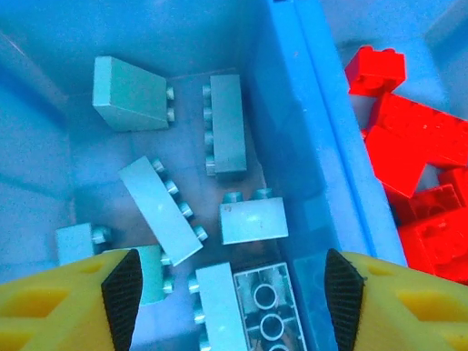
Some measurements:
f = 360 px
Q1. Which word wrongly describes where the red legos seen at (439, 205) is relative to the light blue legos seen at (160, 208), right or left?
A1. Left

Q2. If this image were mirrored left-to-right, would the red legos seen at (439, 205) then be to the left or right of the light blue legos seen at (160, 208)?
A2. Left

